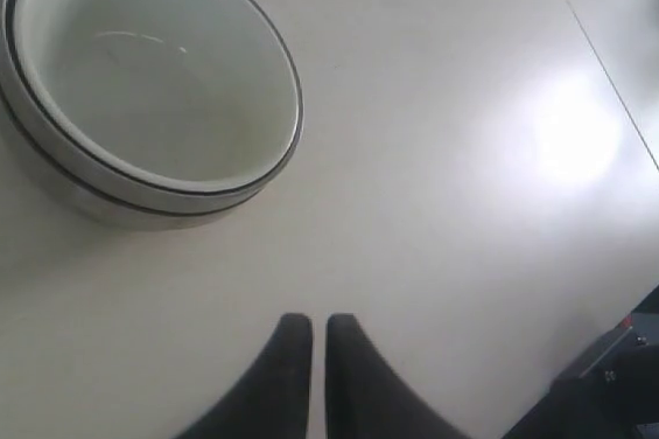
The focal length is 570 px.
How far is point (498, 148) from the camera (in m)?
0.531
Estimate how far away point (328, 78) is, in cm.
44.2
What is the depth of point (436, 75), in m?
0.523
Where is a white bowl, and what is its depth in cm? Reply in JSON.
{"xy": [156, 79], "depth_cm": 32.0}
